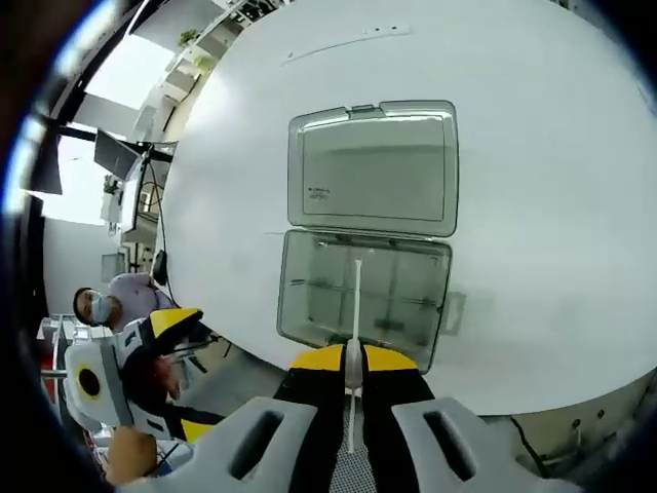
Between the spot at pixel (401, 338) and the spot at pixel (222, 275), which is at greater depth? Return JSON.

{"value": "spot at pixel (222, 275)"}

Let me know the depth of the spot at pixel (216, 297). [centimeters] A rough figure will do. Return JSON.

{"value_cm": 34}

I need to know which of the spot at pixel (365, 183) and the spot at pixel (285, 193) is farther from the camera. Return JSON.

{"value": "spot at pixel (285, 193)"}

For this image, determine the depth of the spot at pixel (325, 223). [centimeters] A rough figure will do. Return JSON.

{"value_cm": 22}

